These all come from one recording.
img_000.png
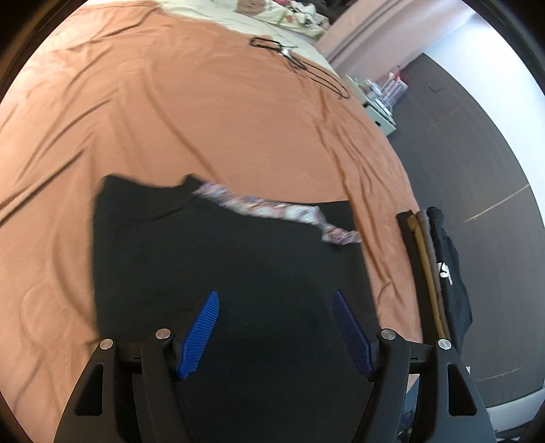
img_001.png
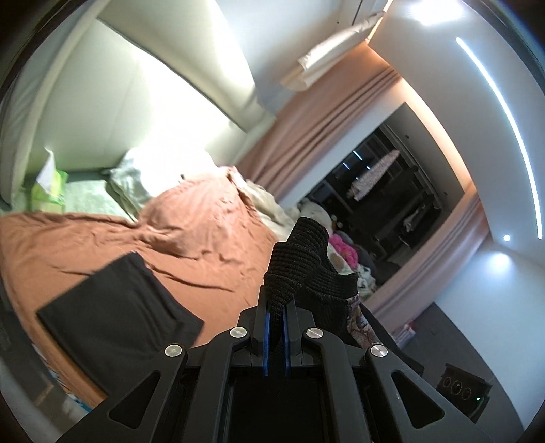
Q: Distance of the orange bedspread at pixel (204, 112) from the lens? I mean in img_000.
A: Approximately 0.233 m.
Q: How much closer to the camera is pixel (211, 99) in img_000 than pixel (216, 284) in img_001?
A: 0.356 m.
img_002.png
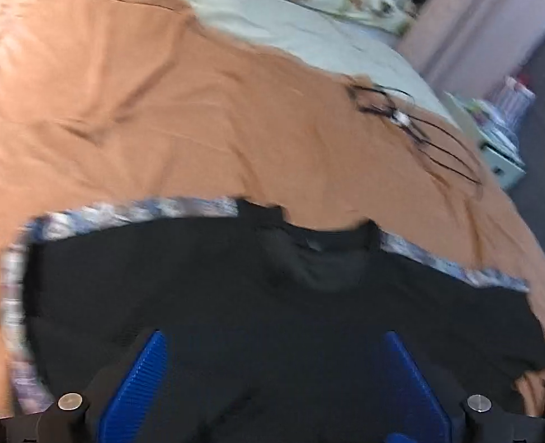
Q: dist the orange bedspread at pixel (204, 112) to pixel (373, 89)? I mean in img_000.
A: Approximately 1.328 m.
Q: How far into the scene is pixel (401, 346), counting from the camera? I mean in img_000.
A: Approximately 0.061 m.
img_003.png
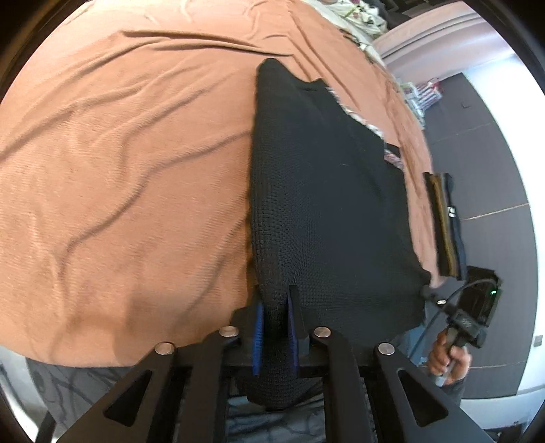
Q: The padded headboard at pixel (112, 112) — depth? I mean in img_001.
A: Approximately 0.334 m.
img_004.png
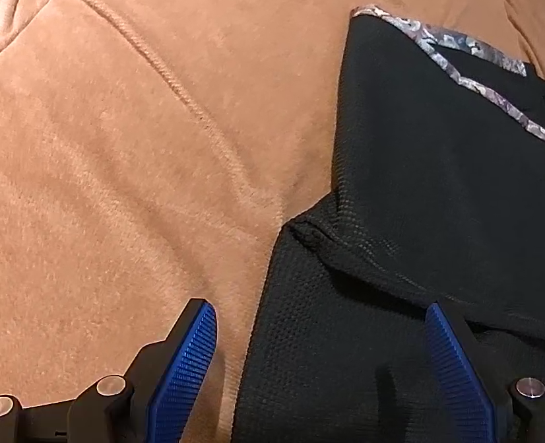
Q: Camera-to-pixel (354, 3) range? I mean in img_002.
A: Approximately 1.173 m.
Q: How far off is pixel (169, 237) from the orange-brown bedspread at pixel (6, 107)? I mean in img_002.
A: Approximately 0.255 m.
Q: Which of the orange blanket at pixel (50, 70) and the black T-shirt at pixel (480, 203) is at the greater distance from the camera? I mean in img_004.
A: The black T-shirt.
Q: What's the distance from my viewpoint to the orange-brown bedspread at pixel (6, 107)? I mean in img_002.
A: Approximately 0.288 m.
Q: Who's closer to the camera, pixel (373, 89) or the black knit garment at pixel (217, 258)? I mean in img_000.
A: The black knit garment at pixel (217, 258).
